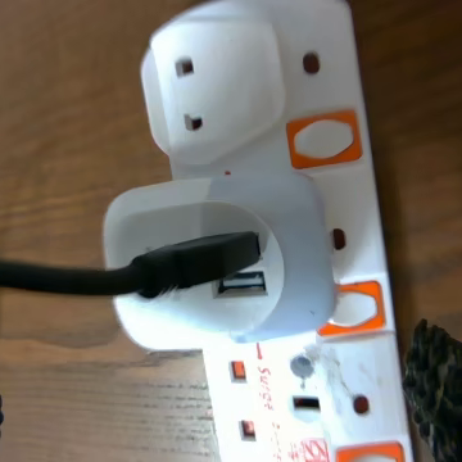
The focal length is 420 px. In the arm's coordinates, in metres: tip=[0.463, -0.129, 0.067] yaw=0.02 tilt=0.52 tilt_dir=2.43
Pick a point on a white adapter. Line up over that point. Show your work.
White adapter: pixel (265, 303)
Where the gripper would land: (217, 348)
Error right in the picture ≈ 0.013 m
Error up in the picture ≈ 0.016 m
Picture right, in the arm's axes = (cos(yaw), sin(yaw)) = (cos(0.02), sin(0.02)) = (1.000, 0.020)
Picture up, in the arm's axes = (-sin(yaw), cos(yaw)) = (-0.020, 1.000)
Move = error right · picture right + error up · picture up = 0.013 · (1.000, 0.020) + 0.016 · (-0.020, 1.000) = (0.013, 0.016) m
Goal = tip + move = (0.463, -0.129) + (0.013, 0.016) = (0.476, -0.113) m
Length of the move = √(0.013² + 0.016²) = 0.021 m
Lined up before moving (within 0.02 m)? 0.021 ≥ 0.02, so no
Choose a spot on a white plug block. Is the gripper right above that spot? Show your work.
White plug block: pixel (211, 68)
Where the gripper would land: (217, 348)
Error right in the picture ≈ -0.011 m
Error up in the picture ≈ 0.083 m
Picture right, in the arm's axes = (cos(yaw), sin(yaw)) = (cos(0.02), sin(0.02)) = (1.000, 0.020)
Picture up, in the arm's axes = (-sin(yaw), cos(yaw)) = (-0.020, 1.000)
Move = error right · picture right + error up · picture up = -0.011 · (1.000, 0.020) + 0.083 · (-0.020, 1.000) = (-0.013, 0.083) m
Goal = tip + move = (0.463, -0.129) + (-0.013, 0.083) = (0.450, -0.046) m
Length of the move = √((-0.013)² + 0.083²) = 0.084 m
Lined up (within 0.02 m)? 0.084 ≥ 0.02, so no
